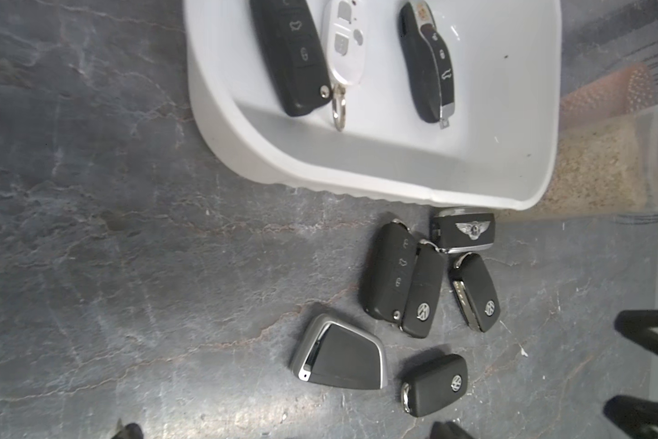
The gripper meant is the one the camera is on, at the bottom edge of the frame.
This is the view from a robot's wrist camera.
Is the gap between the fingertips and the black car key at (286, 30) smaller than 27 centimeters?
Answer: yes
